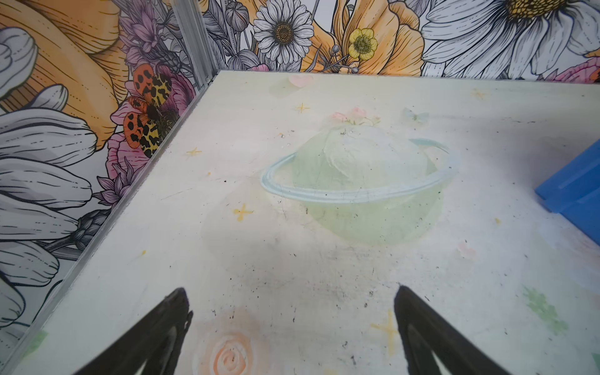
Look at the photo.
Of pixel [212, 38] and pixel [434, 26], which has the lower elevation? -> pixel [212, 38]
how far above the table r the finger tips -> 11.4cm
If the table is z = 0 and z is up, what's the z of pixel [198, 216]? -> 0.0cm
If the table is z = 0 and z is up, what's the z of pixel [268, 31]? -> 5.8cm
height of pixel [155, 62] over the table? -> 6.0cm
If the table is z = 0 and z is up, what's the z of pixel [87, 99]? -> 7.8cm
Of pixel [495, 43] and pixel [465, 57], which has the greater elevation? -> pixel [495, 43]
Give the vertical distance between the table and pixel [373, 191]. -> 0.0cm
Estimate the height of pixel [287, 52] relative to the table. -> 2.0cm
